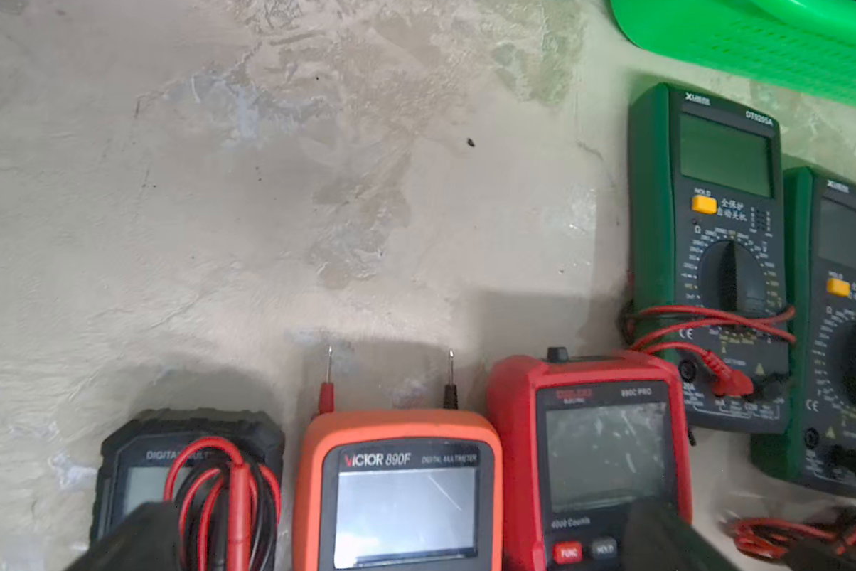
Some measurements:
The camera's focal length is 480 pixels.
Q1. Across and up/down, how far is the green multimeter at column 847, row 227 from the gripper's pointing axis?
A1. Right by 25.7 cm and down by 2.4 cm.

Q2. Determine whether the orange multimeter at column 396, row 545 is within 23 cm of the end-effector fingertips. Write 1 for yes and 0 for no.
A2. 1

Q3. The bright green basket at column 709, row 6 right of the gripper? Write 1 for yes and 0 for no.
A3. 1

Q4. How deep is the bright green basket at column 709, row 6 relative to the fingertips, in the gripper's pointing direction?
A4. 18.8 cm.

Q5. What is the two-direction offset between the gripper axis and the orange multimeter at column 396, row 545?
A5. Left by 0.5 cm and down by 8.1 cm.

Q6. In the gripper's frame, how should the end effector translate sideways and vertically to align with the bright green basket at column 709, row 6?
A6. Right by 14.1 cm and up by 8.6 cm.

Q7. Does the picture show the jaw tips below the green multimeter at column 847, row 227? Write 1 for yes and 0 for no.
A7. 1.

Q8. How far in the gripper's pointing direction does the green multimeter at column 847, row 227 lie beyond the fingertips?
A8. 19.5 cm.

